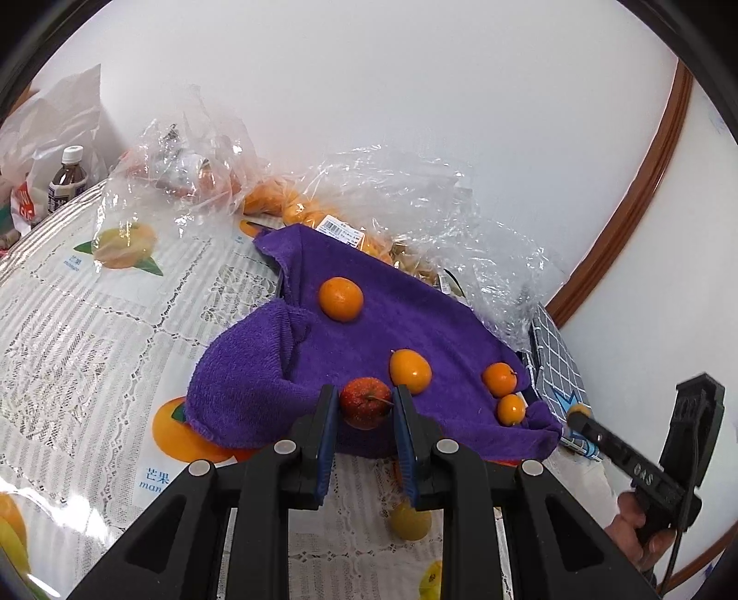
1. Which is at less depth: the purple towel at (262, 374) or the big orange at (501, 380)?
purple towel
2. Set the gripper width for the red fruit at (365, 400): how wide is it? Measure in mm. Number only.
21
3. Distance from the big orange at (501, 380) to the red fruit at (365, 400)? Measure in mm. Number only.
244
